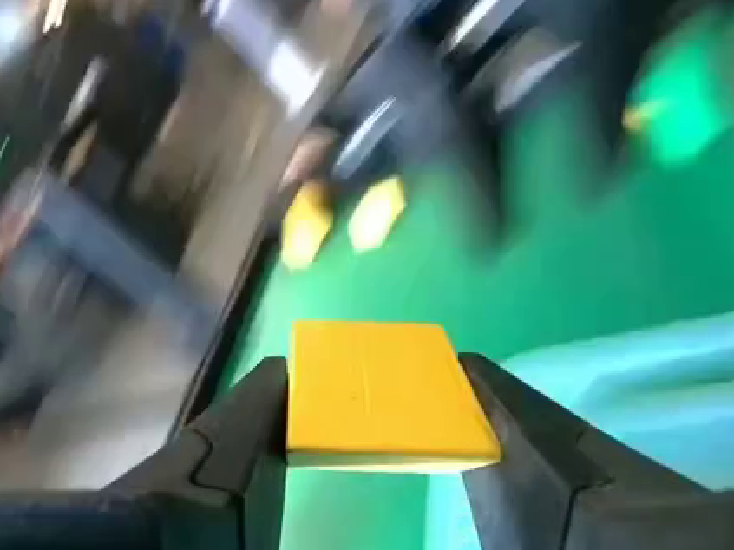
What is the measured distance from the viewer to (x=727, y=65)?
0.354 meters

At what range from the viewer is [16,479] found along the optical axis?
114.99 inches

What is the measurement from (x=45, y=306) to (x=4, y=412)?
2.268 ft

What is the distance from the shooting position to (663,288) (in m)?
0.284

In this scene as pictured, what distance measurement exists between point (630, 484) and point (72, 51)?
13.717ft

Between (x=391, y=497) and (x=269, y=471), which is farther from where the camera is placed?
(x=391, y=497)

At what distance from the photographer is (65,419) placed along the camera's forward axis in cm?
304.2

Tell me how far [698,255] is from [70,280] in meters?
3.772

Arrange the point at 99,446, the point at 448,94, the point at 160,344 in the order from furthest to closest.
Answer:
the point at 160,344 > the point at 99,446 > the point at 448,94

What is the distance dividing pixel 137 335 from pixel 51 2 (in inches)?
86.45

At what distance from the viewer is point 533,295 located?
1.089 feet

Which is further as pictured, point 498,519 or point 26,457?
point 26,457

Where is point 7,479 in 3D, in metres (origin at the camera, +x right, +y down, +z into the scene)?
(-2.035, 1.162, 2.989)

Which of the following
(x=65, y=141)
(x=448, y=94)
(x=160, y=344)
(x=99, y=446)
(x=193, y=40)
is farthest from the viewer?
(x=193, y=40)

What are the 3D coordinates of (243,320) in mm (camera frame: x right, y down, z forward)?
(-116, 43, 522)

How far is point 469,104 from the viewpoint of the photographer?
0.187 metres

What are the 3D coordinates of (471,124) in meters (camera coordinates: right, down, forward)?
(0.034, -0.049, 0.189)

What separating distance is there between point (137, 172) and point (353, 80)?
3.890 meters

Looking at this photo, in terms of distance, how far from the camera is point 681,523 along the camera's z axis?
4.8cm

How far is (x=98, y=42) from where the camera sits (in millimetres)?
3559

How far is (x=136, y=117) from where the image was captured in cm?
370.6

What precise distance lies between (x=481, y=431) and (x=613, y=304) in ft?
0.777

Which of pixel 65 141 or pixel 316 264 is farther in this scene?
pixel 65 141
